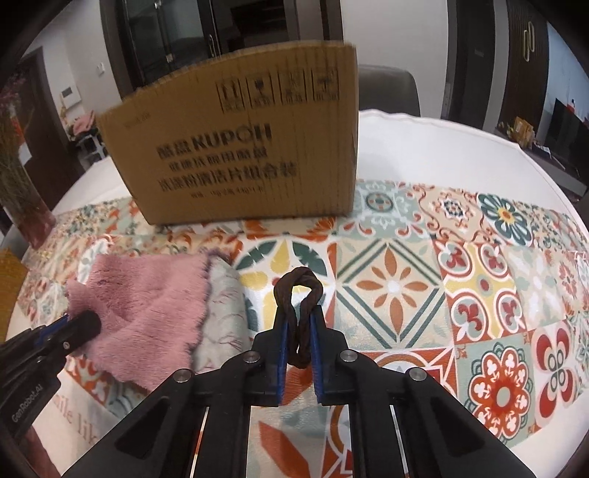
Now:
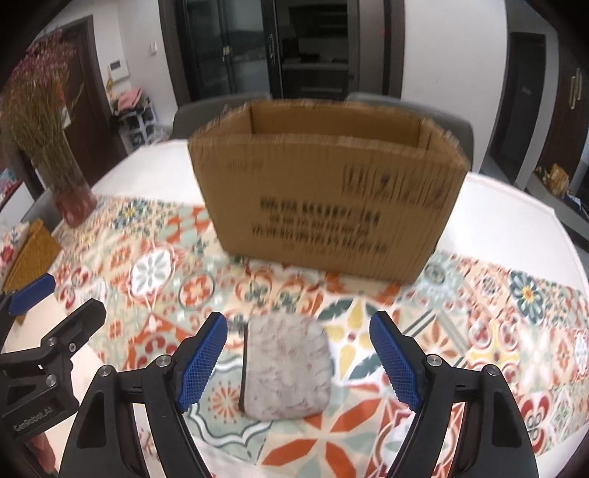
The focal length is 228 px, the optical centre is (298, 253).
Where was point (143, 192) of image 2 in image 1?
[92, 198]
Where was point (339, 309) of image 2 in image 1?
[260, 253]
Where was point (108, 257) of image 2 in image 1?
[61, 262]
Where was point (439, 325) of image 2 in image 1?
[394, 254]
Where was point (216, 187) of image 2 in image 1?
[122, 151]
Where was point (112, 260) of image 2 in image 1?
[64, 264]
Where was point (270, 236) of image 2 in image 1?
[178, 188]
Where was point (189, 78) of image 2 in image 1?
hidden
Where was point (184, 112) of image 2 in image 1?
hidden
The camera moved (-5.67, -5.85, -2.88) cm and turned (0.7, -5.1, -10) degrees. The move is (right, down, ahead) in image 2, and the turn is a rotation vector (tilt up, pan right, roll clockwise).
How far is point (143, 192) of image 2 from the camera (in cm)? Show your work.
Match in image 1: (92, 198)
Lens distortion: too large to triangulate
Depth ≈ 41.9 cm
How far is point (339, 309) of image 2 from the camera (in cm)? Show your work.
Match in image 1: (260, 253)
Lens distortion: small
Corrected for the turn = (260, 253) rotated by (-0.7, 5.1, 10) degrees = (281, 251)
Parallax in x = 281 - 339 = -58 px
Pixels from centre = 281 - 298 = -17 px
Depth = (focal length * move right - pixels from centre * move ahead) / parallax = (228 * (-5.67) - (-17) * (-2.88)) / (-58) = (-1292.76 - 48.96) / (-58) = -1341.72 / (-58) = 23.1 cm
